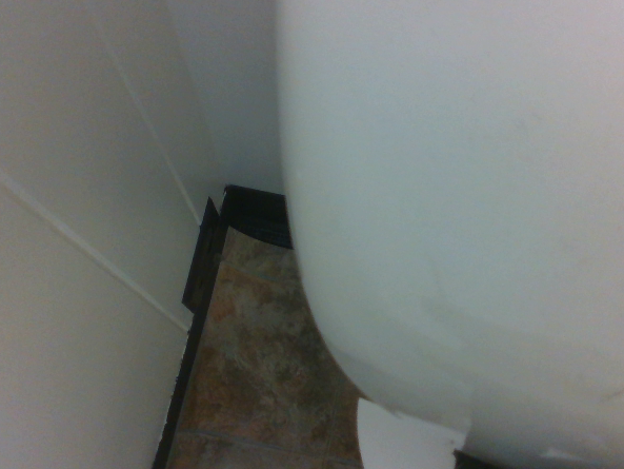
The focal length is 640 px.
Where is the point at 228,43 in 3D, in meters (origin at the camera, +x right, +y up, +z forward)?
(-0.062, 0.142, 0.477)

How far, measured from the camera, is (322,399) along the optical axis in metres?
0.73

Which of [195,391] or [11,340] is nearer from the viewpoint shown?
[11,340]

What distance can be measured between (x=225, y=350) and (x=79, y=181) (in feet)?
1.30

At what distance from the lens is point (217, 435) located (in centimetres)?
71.0

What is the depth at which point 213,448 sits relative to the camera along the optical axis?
0.70 meters

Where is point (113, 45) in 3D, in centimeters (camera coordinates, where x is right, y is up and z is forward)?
(-11.9, 11.3, 38.5)

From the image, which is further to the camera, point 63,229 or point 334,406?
point 334,406

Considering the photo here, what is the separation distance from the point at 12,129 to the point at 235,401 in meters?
0.48

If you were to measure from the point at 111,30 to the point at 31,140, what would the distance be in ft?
0.32

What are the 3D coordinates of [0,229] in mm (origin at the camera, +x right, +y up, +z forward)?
(-149, 3, 310)

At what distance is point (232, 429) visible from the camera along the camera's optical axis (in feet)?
2.34

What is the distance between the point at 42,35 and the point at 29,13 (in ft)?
0.05

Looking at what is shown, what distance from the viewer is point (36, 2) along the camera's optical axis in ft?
0.99

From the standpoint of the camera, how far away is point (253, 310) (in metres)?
0.75

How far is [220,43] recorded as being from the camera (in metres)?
0.48

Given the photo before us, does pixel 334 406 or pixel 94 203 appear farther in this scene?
pixel 334 406

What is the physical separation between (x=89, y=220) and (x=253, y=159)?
26.1 cm

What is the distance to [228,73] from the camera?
1.677 feet

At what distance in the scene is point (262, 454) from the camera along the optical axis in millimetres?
706

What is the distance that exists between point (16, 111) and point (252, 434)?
1.636 ft
